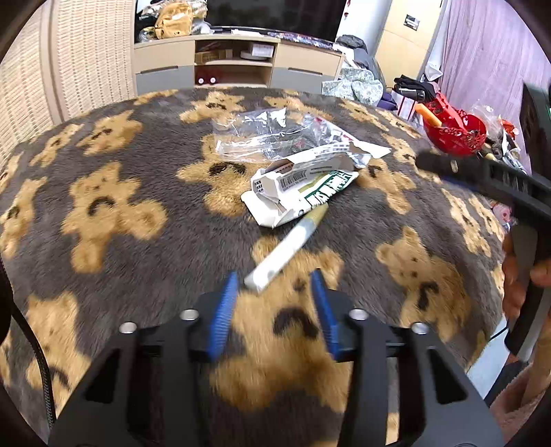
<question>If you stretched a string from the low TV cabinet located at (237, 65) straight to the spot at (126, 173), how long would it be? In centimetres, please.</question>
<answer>Roughly 140.7 cm</answer>
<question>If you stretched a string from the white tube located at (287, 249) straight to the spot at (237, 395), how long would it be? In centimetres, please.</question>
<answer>Roughly 10.4 cm</answer>
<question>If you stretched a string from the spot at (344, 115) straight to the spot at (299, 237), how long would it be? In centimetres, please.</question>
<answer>Roughly 30.6 cm</answer>
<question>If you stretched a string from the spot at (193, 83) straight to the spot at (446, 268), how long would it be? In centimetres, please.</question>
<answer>Roughly 150.2 cm</answer>
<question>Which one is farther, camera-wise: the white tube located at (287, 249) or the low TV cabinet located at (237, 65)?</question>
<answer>The low TV cabinet</answer>
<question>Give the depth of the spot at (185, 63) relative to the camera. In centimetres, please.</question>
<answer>Roughly 94.8 cm</answer>
